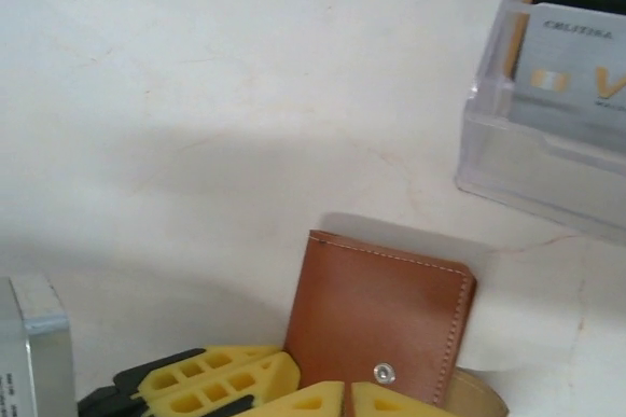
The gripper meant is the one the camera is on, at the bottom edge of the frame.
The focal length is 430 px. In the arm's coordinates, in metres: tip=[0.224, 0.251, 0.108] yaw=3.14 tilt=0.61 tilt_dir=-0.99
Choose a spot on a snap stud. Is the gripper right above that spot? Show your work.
Snap stud: at (384, 373)
Spot straight below the gripper: (420, 339)
Gap right in the picture ≈ -0.015 m
Gap up in the picture ≈ -0.015 m
Picture right, in the arm's axes = (cos(yaw), sin(yaw)) = (cos(3.14), sin(3.14)) = (-1.000, 0.002)
Picture up, in the arm's axes = (-sin(yaw), cos(yaw)) = (-0.002, -1.000)
Move = gap right × picture right + gap up × picture up = -0.015 × (-1.000, 0.002) + (-0.015) × (-0.002, -1.000) = (0.015, 0.015) m
Goal = tip + move = (0.224, 0.251) + (0.015, 0.015) = (0.239, 0.266) m
Distance to move = √(0.015² + 0.015²) = 0.021 m
Lined up (within 0.02 m)? 0.021 ≥ 0.02, so no
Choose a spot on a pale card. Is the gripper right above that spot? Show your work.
Pale card: at (603, 86)
Spot straight below the gripper: (420, 339)
Gap right in the picture ≈ 0.064 m
Gap up in the picture ≈ 0.088 m
Picture right, in the arm's axes = (cos(yaw), sin(yaw)) = (cos(3.14), sin(3.14)) = (-1.000, 0.002)
Picture up, in the arm's axes = (-sin(yaw), cos(yaw)) = (-0.002, -1.000)
Move = gap right × picture right + gap up × picture up = 0.064 × (-1.000, 0.002) + 0.088 × (-0.002, -1.000) = (-0.064, -0.088) m
Goal = tip + move = (0.224, 0.251) + (-0.064, -0.088) = (0.160, 0.163) m
Distance to move = √((-0.064)² + (-0.088)²) = 0.109 m
Lined up (within 0.02 m)? 0.109 ≥ 0.02, so no
